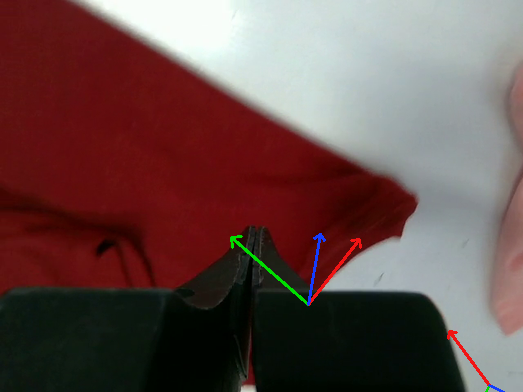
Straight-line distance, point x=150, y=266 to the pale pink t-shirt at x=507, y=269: 240 mm.
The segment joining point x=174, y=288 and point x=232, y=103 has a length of 141 mm.
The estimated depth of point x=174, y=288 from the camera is 237 mm.
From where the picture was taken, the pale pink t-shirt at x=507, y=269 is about 203 mm away.
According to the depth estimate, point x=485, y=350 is 249 mm from the camera.
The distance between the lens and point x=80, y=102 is 185 mm.
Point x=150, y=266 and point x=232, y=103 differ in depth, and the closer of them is point x=232, y=103.
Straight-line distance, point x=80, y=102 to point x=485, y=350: 336 mm.
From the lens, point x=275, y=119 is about 187 mm away.
